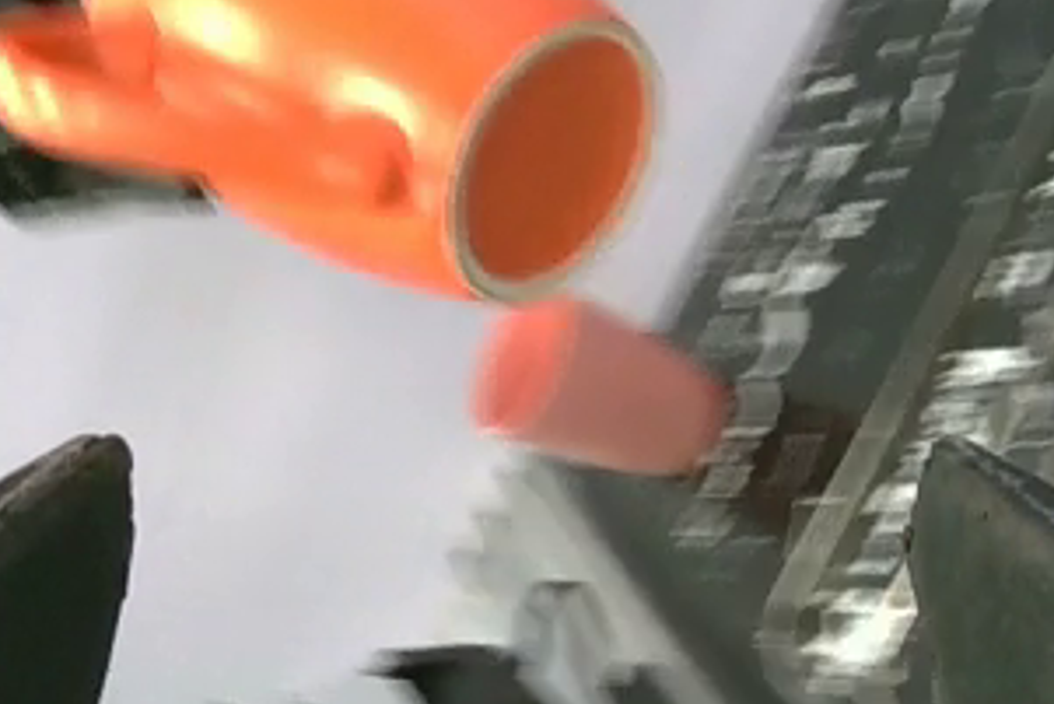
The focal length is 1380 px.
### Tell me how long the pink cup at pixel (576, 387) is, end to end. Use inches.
About 4.8 in, I think.

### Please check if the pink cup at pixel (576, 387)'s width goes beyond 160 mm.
no

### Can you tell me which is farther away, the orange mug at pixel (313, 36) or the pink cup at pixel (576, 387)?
That's the pink cup.

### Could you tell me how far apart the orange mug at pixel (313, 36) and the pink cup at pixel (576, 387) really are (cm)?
Roughly 39.7 cm.

